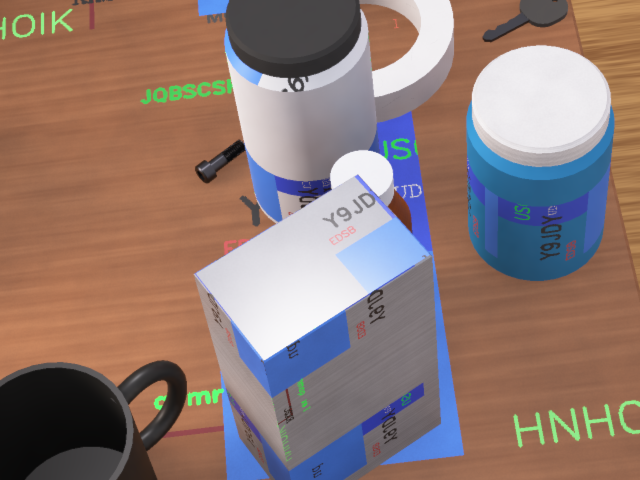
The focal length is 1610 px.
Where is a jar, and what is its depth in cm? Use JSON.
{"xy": [299, 94], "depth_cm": 79.6}
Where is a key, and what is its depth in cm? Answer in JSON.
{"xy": [531, 15], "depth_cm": 97.6}
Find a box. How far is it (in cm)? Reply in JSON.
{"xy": [327, 337], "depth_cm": 69.5}
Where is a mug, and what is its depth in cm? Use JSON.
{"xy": [82, 422], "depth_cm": 81.4}
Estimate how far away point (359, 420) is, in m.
0.771
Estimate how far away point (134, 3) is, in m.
1.015
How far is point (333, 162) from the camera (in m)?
0.847
